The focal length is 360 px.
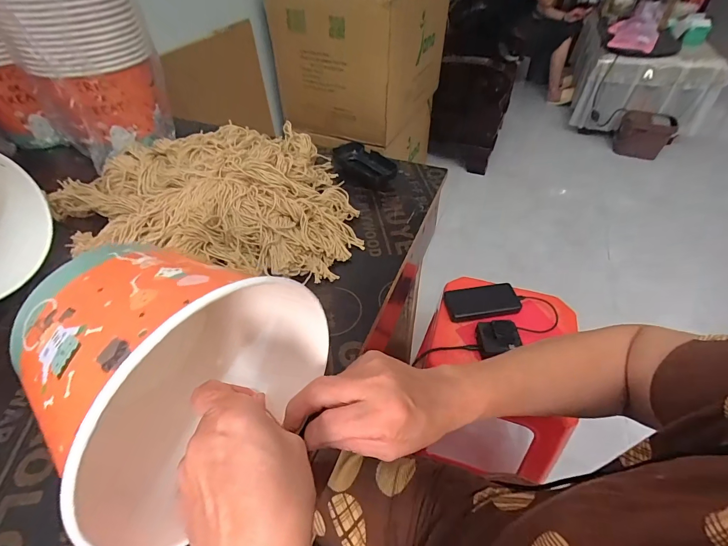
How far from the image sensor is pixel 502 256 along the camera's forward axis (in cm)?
208.6

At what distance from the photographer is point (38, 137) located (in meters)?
0.590

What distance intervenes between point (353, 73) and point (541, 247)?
153.8cm

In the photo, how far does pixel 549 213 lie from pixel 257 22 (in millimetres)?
1944

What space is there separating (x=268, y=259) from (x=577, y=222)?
2378 mm

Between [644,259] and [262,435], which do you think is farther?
[644,259]

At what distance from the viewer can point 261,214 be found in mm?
394

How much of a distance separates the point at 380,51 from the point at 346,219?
36.00 inches

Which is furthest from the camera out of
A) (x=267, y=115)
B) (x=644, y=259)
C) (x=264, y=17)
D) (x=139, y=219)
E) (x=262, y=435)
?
(x=644, y=259)

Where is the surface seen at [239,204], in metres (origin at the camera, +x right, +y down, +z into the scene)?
(-0.140, -0.077, 0.405)

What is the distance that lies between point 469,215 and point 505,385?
2.022 meters

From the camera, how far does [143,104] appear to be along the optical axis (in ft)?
1.789

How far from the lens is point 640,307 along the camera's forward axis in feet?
6.834

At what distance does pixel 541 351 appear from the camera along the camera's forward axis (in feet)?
1.107

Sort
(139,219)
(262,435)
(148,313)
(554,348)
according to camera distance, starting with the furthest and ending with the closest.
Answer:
(139,219)
(554,348)
(262,435)
(148,313)

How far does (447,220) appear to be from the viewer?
2166 mm

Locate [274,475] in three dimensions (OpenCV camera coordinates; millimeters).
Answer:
(-47, 107, 189)

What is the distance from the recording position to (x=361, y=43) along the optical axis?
1104 millimetres

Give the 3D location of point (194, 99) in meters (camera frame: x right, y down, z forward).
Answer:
(-0.521, -0.534, 1.104)

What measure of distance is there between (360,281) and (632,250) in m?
2.285

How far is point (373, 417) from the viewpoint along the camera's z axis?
0.802 ft

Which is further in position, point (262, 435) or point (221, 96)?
point (221, 96)

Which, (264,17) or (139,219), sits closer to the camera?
(139,219)
